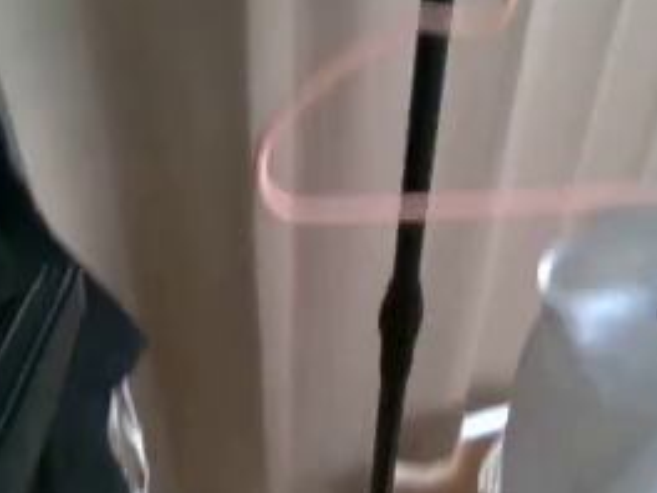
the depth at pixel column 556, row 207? Approximately 109 cm
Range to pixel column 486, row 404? Approximately 128 cm
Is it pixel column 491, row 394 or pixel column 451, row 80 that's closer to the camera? Pixel column 451, row 80
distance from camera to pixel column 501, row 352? Approximately 121 cm
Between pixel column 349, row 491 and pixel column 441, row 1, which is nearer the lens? Pixel column 441, row 1
